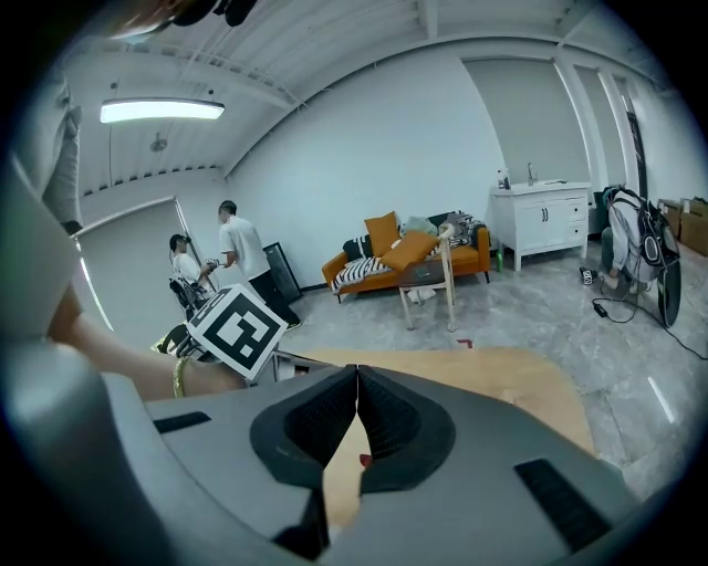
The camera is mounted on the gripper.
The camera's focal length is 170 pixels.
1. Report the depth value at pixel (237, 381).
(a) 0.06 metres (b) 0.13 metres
b
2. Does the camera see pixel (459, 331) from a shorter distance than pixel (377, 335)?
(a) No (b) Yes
b
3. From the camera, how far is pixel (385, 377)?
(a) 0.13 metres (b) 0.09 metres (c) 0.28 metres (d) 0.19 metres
b
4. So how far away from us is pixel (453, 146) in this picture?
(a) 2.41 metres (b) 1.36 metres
b
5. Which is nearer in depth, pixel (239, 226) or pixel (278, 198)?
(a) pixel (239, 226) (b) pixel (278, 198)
a
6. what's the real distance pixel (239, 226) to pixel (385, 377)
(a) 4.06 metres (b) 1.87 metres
b
